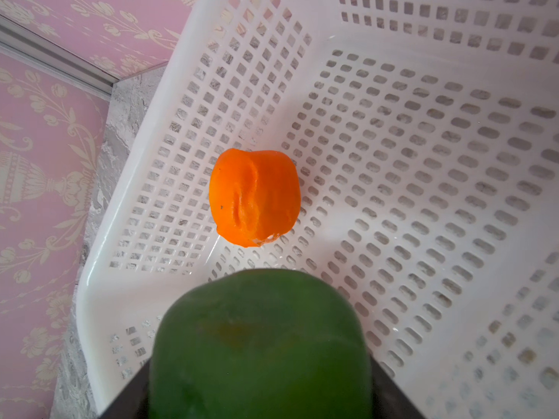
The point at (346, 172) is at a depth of 21.4 centimetres.
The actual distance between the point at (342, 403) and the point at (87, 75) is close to 60.6 centimetres.
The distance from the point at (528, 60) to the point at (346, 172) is 11.5 centimetres.
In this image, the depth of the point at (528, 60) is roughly 15.7 centimetres.
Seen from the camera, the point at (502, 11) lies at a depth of 14.5 centimetres.
